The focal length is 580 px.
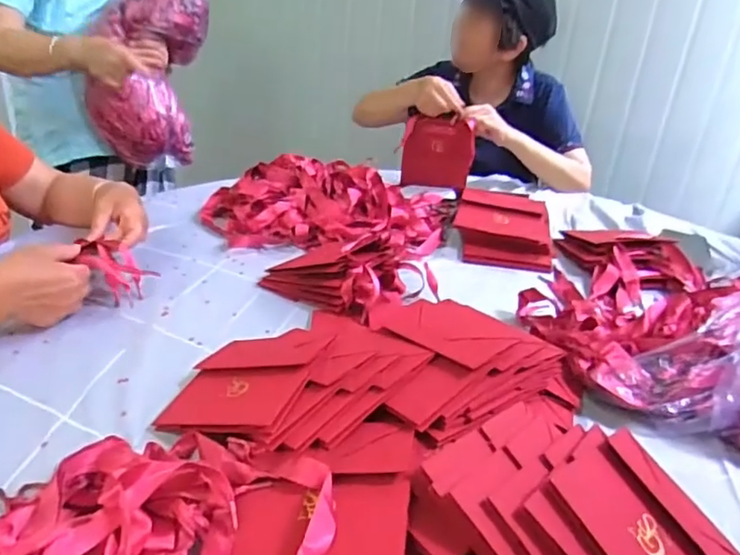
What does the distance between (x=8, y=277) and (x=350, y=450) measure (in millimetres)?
415

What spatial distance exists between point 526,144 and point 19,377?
3.415ft

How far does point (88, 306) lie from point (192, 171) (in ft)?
4.54

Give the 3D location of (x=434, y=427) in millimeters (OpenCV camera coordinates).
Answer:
(56, 130, 507)

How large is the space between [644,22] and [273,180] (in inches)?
48.16

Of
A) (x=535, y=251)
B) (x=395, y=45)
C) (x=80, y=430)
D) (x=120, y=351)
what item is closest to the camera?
(x=80, y=430)

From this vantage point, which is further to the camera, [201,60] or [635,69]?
[201,60]

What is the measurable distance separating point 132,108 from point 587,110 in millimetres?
1244

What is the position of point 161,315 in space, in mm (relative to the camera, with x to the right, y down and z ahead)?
(-258, 47, 718)

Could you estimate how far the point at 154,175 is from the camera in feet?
5.12

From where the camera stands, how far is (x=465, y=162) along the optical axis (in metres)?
1.20

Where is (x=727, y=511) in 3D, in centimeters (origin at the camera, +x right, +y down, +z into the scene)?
(31.0, 20.3, 50.4)

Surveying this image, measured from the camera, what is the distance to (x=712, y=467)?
55.6 centimetres

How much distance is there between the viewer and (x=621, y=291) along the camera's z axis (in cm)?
83.4

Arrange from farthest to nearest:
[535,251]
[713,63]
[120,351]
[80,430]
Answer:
1. [713,63]
2. [535,251]
3. [120,351]
4. [80,430]

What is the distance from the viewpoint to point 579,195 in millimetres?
1257

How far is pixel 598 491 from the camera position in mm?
436

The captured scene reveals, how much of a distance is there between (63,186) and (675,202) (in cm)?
156.4

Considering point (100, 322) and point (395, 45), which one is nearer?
point (100, 322)

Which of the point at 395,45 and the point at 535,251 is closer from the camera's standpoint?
the point at 535,251

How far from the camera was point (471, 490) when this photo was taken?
42.8cm

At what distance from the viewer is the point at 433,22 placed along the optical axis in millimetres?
1795

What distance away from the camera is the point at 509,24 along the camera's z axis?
126.3 centimetres
